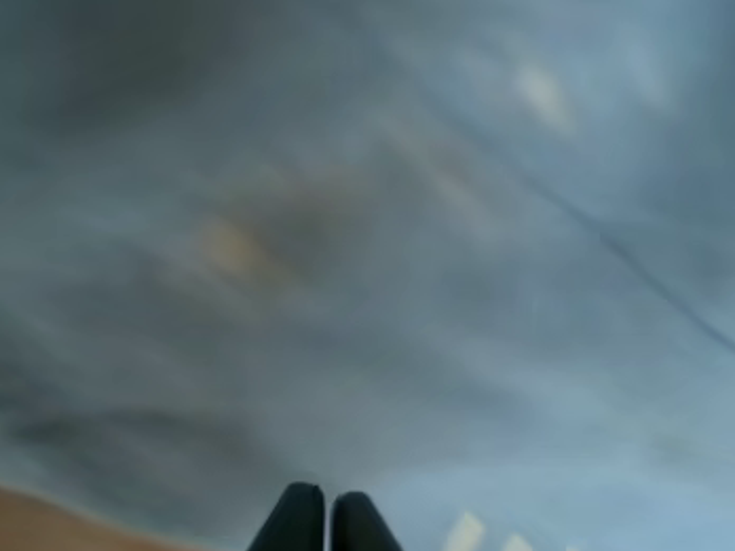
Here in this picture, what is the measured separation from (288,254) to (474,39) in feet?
0.171

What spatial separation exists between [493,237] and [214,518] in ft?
0.304

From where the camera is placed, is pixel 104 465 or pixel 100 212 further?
pixel 104 465

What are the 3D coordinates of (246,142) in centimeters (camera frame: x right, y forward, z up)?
(-2.2, 12.1, 2.4)

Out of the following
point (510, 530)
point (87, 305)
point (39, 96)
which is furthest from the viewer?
point (510, 530)

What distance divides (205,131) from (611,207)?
0.080m

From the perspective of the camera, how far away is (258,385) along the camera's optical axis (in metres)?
0.148

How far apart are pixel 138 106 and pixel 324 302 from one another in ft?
0.172

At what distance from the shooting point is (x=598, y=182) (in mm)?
135

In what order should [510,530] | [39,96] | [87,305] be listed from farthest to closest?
[510,530] → [87,305] → [39,96]

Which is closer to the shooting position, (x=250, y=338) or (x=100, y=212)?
(x=100, y=212)

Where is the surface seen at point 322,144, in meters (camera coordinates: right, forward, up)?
(-0.008, 0.123, 0.023)

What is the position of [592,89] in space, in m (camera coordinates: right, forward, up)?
(0.040, 0.124, 0.033)

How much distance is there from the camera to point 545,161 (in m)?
0.131

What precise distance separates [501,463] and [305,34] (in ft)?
0.358

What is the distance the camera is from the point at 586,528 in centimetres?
17.9

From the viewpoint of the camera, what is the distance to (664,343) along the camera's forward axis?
15.5cm

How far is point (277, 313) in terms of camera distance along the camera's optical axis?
14.0 cm

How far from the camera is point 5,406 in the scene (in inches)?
5.21

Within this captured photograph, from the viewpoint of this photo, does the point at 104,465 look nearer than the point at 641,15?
No

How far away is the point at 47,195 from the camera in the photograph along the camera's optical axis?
4.55 inches

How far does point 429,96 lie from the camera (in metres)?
0.121

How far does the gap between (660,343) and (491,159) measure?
61mm
